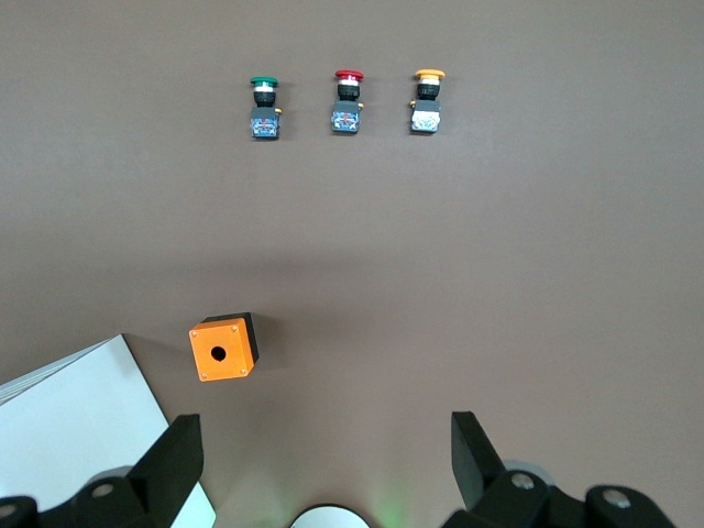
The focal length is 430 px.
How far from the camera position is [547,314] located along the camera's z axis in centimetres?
63.2

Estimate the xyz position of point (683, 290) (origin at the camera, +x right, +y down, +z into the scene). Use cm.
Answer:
(48.1, 3.7, 61.6)

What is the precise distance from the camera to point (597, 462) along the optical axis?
67.5 cm

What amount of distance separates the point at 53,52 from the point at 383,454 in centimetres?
77.5

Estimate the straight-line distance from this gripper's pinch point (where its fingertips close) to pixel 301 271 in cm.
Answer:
48.1

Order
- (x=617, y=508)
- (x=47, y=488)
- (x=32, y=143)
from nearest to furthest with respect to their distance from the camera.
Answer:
(x=617, y=508), (x=47, y=488), (x=32, y=143)

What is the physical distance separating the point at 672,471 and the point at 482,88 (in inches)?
26.19

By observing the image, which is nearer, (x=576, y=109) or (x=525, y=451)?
(x=576, y=109)

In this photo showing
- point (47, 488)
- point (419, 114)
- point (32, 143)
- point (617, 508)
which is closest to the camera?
point (617, 508)

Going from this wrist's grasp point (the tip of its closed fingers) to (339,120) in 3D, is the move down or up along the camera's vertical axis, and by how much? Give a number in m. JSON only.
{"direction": "up", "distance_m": 0.254}

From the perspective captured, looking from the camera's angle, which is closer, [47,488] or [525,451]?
[47,488]

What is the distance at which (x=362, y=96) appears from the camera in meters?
0.587

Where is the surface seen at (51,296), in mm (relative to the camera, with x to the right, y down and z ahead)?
(-476, 48, 662)

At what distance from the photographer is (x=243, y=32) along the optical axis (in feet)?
1.896

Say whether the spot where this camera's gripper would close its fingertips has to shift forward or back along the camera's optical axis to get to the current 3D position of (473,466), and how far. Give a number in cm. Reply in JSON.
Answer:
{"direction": "back", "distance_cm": 4.4}

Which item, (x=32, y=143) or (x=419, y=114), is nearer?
(x=419, y=114)

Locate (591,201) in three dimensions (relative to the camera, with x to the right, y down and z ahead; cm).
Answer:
(33.5, -9.0, 59.8)

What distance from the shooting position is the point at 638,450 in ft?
2.190

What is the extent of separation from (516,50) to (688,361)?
52.4cm

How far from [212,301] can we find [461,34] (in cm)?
52.0

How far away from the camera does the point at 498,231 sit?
2.010 ft

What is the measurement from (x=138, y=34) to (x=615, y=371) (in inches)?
33.48

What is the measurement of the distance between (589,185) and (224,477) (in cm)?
73.3

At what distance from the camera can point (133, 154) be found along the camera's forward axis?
616 mm

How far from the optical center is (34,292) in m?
0.661

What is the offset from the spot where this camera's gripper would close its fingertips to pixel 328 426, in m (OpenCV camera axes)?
(-0.032, 0.199, 0.521)

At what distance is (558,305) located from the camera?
629 mm
